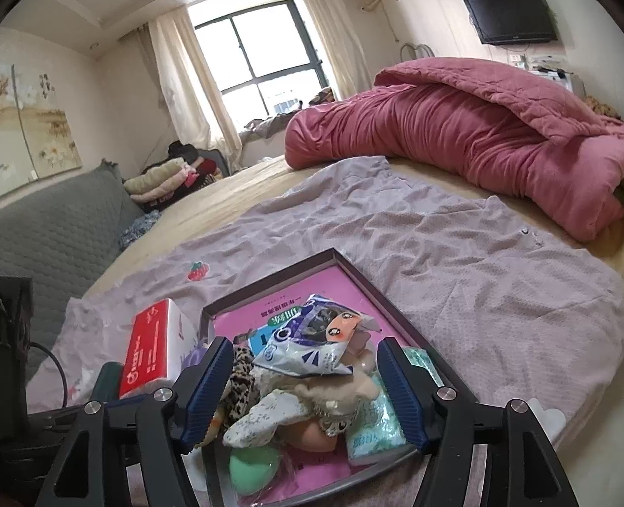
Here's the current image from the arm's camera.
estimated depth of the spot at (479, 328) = 22 centimetres
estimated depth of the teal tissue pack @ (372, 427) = 16 centimetres
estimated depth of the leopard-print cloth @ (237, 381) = 20 centimetres
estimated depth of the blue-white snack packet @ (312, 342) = 18 centimetres
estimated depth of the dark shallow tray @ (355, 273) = 34 centimetres
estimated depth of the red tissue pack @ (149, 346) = 25 centimetres
